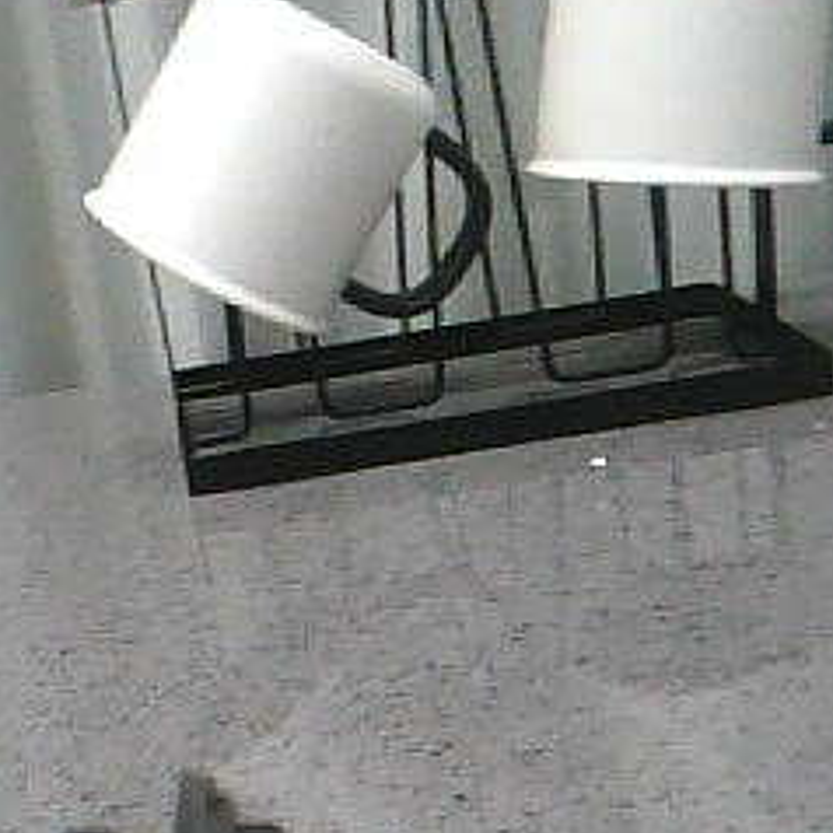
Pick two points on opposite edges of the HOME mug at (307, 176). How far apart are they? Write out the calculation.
Real size ≈ 8.8 cm
Edge pixels: (236, 307), (376, 53)
Size in pixels = √((376 − 236)² + (307 − 53)²) = 290 px
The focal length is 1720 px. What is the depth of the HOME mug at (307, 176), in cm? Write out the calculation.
Depth = focal length × real size ÷ size in pixels = 1720 × 8.8 ÷ 290 = 52.2 cm
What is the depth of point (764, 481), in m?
0.538
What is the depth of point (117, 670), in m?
0.476
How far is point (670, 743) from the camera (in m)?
0.389
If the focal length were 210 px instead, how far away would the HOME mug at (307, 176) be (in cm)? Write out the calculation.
Depth = focal length × real size ÷ size in pixels = 210 × 8.8 ÷ 290 = 6.4 cm
